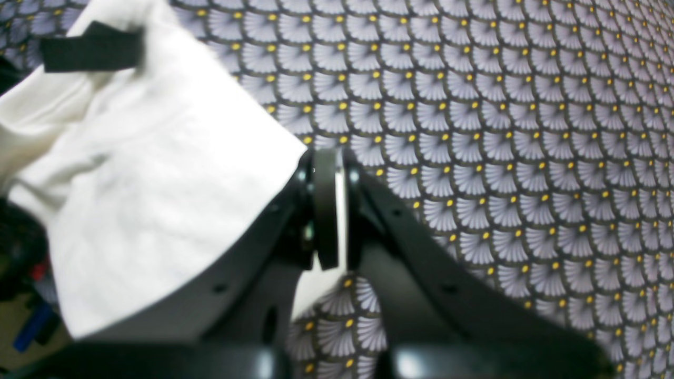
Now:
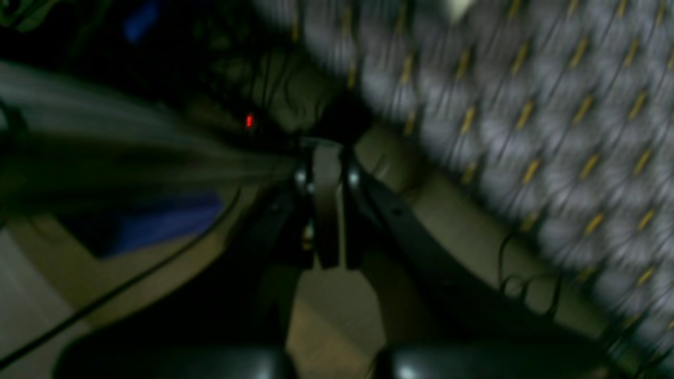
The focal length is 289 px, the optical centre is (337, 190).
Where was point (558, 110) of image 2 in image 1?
out of view
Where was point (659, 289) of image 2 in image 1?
out of view
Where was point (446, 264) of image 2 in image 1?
on the gripper
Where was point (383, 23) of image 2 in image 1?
out of view
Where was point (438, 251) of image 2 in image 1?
on the gripper
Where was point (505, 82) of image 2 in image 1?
out of view
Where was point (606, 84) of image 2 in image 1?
out of view
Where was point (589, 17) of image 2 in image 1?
out of view
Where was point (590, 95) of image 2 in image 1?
out of view
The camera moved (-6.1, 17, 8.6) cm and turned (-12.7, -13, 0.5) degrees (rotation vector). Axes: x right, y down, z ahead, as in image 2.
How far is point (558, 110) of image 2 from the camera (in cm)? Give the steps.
Same point in image 1: out of view, so can't triangulate
Depth ≈ 13.7 cm
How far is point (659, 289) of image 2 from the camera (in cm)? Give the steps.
Same point in image 1: out of view, so can't triangulate
Depth ≈ 13.6 cm
